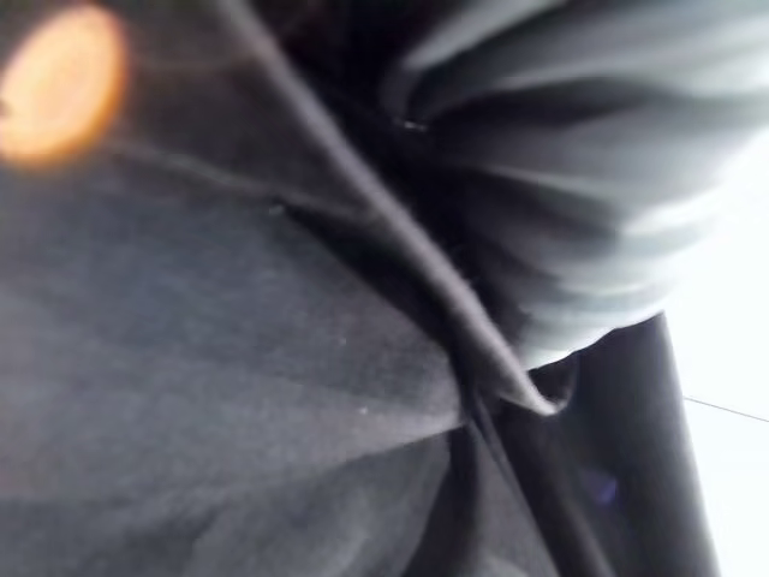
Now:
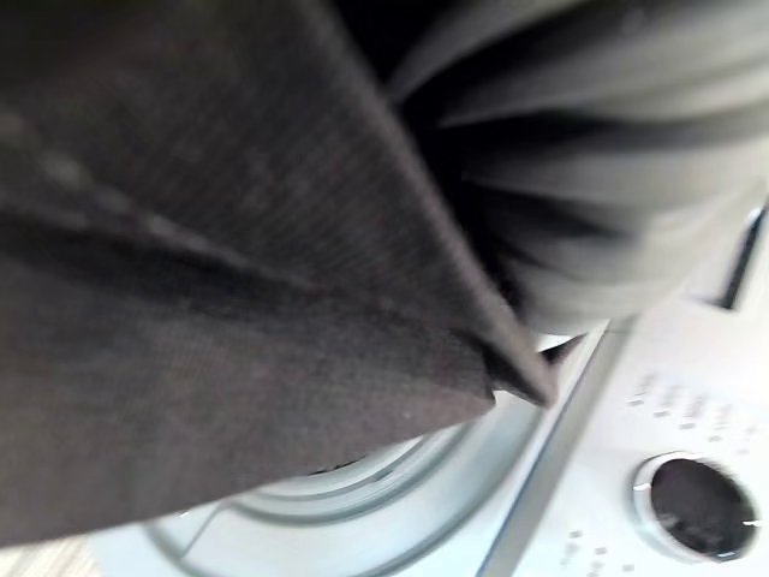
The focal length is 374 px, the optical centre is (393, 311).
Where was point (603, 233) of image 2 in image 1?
on the gripper
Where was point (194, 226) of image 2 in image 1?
moved
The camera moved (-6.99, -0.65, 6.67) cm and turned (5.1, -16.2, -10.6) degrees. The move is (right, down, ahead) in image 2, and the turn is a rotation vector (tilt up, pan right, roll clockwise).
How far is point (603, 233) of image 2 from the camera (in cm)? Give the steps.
Match in image 1: it moves with the camera, so can't triangulate
Depth ≈ 6.5 cm
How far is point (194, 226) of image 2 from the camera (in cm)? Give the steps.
Match in image 1: it moved, so can't triangulate
Depth ≈ 7.0 cm
